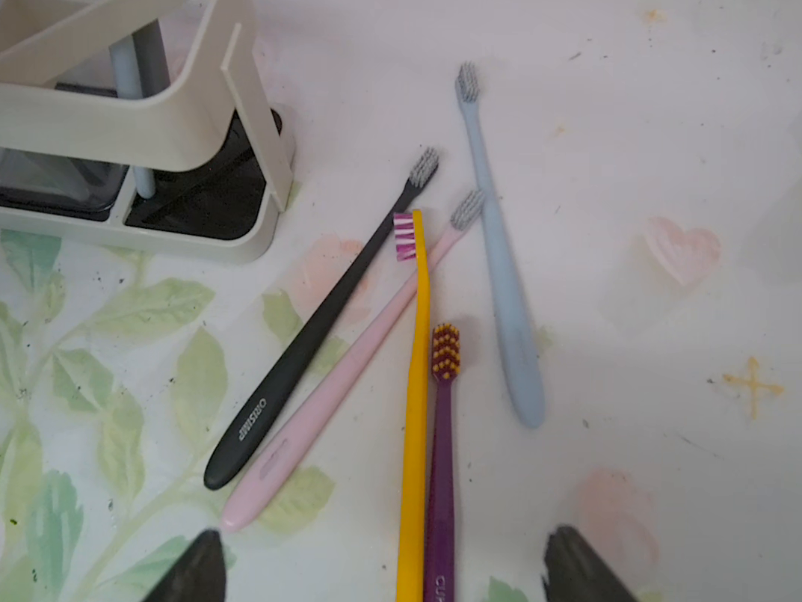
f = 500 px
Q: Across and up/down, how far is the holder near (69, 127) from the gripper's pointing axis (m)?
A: 0.106 m left; 0.051 m up.
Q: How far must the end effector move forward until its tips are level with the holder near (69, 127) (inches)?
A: Approx. 4.1 in.
